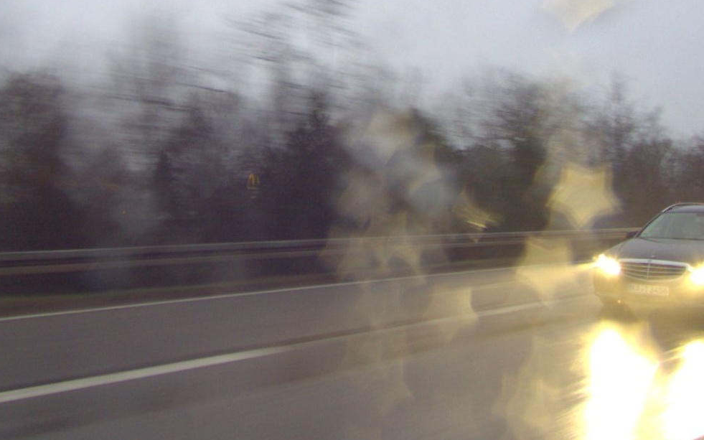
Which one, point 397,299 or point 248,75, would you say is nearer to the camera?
point 397,299

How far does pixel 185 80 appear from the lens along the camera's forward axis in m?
17.4

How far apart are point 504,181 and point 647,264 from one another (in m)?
12.6

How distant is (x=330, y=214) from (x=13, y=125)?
8.75 metres

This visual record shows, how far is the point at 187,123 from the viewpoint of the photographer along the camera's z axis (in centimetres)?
1512

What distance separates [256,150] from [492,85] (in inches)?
485

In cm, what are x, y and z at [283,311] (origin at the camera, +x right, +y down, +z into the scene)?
(-91, 115, 941)

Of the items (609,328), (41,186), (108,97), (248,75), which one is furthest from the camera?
(248,75)

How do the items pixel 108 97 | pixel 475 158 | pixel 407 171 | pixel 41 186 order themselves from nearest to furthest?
pixel 41 186 → pixel 108 97 → pixel 407 171 → pixel 475 158

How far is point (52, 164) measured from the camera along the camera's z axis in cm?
1223

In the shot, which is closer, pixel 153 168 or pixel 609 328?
pixel 609 328

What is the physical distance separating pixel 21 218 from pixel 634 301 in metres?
9.52

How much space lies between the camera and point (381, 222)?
720 inches

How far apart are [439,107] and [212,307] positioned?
56.2 ft

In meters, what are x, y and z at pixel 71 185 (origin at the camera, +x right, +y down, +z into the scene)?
(-5.05, -0.59, 12.29)

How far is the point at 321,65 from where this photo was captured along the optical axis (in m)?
16.9

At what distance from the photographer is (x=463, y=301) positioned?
10953 mm

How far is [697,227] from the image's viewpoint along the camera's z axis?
40.5 ft

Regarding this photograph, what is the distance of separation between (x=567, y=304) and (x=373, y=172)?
10.8m

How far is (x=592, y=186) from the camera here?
29.2m

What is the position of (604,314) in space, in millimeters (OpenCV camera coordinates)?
(3238, 1165, 9830)

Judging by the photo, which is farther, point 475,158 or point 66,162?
point 475,158

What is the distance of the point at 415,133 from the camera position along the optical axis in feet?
74.1
